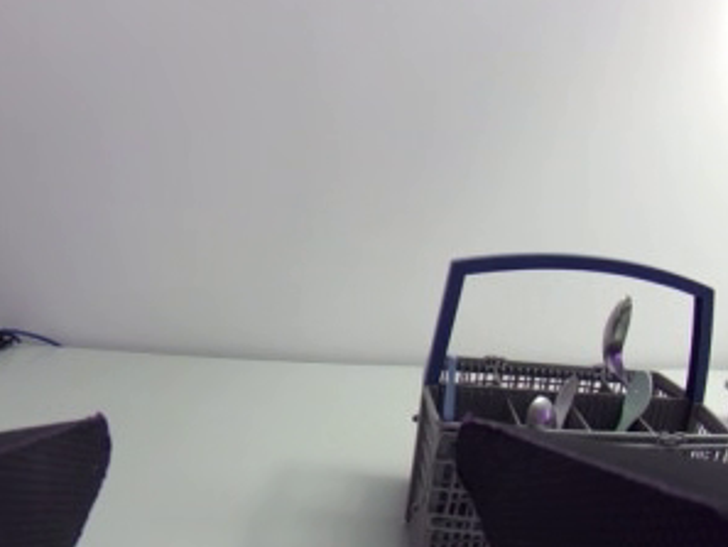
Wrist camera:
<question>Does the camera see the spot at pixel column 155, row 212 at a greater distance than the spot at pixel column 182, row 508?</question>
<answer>Yes</answer>
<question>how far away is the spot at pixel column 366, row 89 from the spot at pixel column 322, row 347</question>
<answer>That's roughly 37.9 centimeters.</answer>
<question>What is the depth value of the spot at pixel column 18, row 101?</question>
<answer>I'd say 69.5 centimeters.</answer>
